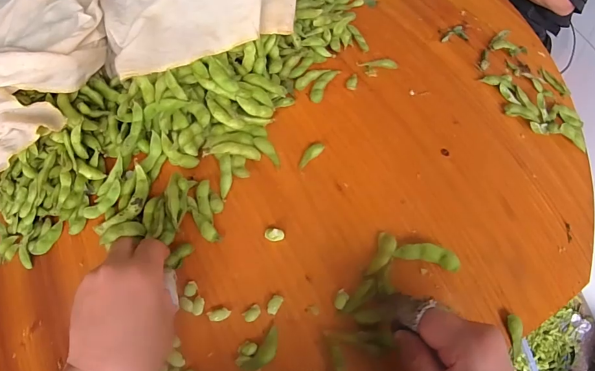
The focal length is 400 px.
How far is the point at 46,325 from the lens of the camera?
298 millimetres

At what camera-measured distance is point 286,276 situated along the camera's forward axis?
322 millimetres

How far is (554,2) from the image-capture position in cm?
60.1

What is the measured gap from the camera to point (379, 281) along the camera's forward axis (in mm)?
312

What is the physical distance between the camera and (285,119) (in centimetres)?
40.4

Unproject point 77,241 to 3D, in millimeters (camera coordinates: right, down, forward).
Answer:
(-214, 50, 342)

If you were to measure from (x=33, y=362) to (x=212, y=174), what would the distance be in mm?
252

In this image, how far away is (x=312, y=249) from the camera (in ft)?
1.096

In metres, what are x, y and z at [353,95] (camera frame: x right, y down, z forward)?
(0.060, -0.096, 0.414)

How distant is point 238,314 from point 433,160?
232 millimetres

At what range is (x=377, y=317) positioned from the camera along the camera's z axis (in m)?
0.296

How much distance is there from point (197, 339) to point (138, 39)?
27.7cm

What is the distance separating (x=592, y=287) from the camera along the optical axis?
106.5cm

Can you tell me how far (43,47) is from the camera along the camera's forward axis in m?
0.317

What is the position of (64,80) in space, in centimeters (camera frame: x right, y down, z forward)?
(-21.9, -10.8, 32.7)

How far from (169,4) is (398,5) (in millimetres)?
313

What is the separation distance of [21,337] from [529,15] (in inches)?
39.95
